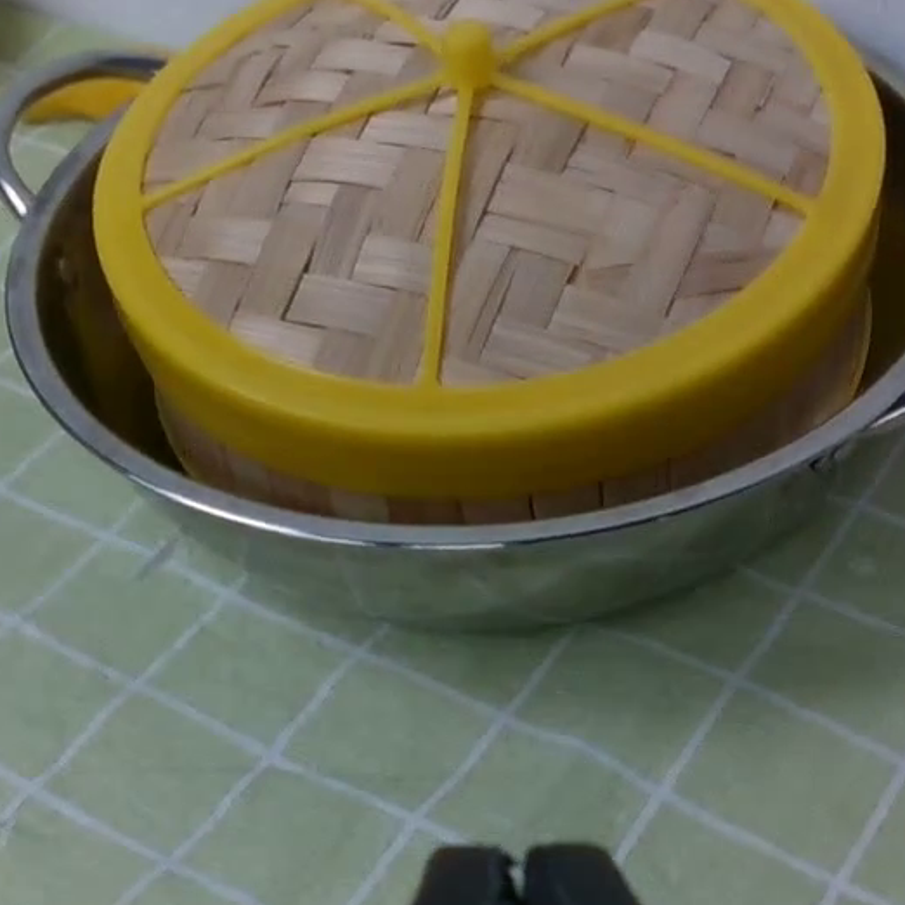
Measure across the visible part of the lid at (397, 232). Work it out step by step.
Actual size ≈ 22.0 cm
Edges: (113, 288), (882, 139)
Size in pixels = sqrt((882 - 113)^2 + (288 - 139)^2) = 783 px
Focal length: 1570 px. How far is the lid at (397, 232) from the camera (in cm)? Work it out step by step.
Depth = focal length * actual size / size in pixels = 1570 * 22.0 / 783 = 44.1 cm
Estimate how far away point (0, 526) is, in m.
0.508
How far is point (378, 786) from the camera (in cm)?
41.8
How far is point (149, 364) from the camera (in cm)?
43.9
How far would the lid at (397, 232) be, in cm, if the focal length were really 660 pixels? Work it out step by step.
Depth = focal length * actual size / size in pixels = 660 * 22.0 / 783 = 18.5 cm
